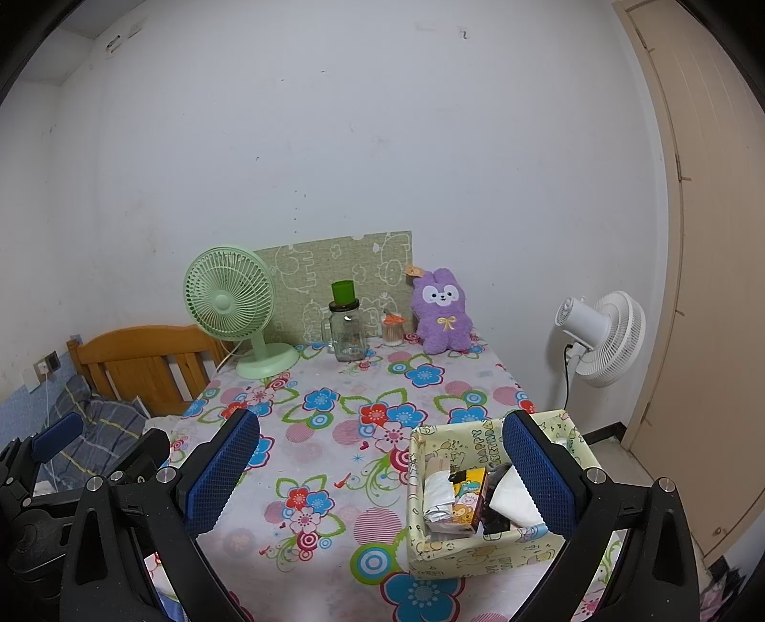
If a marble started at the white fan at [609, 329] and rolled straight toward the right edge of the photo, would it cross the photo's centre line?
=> No.
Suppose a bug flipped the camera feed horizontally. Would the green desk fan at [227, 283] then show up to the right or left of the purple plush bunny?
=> Right.
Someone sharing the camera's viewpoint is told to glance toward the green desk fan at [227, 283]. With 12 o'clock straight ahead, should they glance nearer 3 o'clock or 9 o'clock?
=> 9 o'clock.
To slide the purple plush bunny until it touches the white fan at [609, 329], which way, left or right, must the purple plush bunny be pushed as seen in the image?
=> Right.
